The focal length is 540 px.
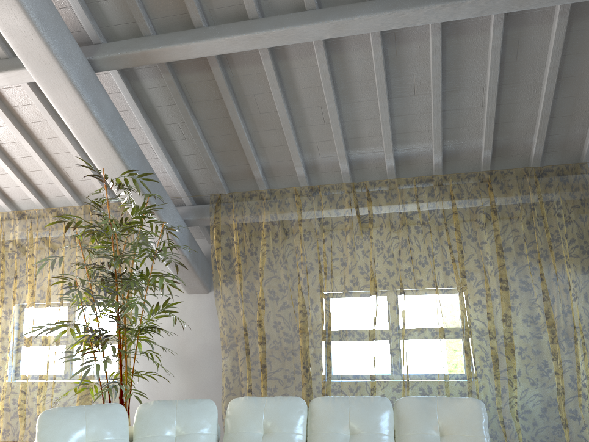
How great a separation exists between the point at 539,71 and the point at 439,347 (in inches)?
270

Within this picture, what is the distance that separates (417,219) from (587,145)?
6327 millimetres

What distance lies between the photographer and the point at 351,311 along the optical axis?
1086cm

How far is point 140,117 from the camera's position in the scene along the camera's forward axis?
4.82 metres

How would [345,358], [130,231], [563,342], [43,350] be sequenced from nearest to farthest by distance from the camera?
[130,231] < [563,342] < [345,358] < [43,350]

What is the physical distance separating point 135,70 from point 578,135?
380 centimetres

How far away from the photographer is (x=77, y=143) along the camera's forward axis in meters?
5.24

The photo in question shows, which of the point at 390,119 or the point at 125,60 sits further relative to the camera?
the point at 390,119

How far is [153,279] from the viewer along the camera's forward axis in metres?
3.93

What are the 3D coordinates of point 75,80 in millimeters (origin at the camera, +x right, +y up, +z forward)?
(-1593, 1021, 3936)

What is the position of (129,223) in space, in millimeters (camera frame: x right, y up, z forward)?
(-1287, -21, 4202)

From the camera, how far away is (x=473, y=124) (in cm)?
466

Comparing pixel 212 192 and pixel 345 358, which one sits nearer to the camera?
pixel 212 192

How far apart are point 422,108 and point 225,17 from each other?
1775 mm

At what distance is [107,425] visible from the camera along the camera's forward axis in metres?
2.98

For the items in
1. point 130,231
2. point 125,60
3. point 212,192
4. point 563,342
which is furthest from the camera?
point 563,342

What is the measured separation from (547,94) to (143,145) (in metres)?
3.57

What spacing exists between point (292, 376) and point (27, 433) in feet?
21.8

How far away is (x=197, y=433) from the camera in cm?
307

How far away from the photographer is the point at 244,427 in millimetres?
3031

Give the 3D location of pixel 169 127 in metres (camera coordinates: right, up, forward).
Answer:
(-1.15, 0.86, 4.98)

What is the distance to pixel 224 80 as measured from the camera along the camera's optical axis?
14.5 feet

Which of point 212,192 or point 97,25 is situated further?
point 212,192
